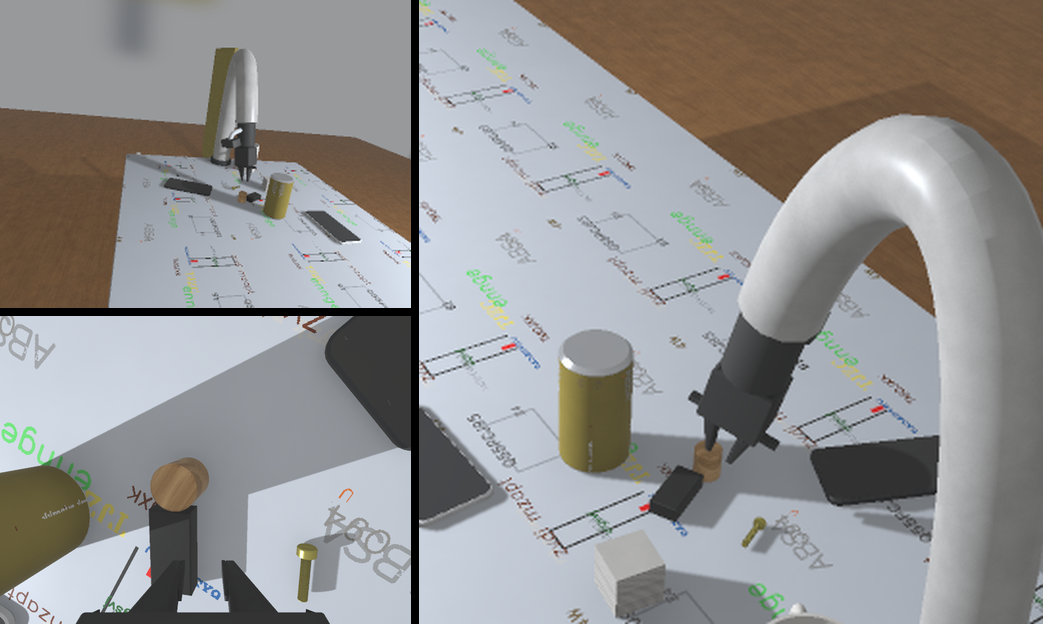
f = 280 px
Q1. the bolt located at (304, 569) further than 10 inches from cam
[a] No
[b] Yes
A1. [a] No

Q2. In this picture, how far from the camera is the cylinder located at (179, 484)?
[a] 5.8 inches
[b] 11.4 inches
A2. [a] 5.8 inches

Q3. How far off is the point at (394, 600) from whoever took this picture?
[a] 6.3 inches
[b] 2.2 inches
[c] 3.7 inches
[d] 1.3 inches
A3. [a] 6.3 inches

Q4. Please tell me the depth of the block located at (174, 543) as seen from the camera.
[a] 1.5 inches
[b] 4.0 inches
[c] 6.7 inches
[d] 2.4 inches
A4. [c] 6.7 inches

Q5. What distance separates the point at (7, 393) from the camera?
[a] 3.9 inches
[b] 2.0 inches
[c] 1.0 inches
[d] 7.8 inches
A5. [d] 7.8 inches

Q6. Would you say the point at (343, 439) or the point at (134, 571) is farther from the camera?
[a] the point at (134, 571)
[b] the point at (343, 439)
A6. [a] the point at (134, 571)

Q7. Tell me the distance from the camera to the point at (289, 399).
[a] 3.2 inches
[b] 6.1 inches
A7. [b] 6.1 inches

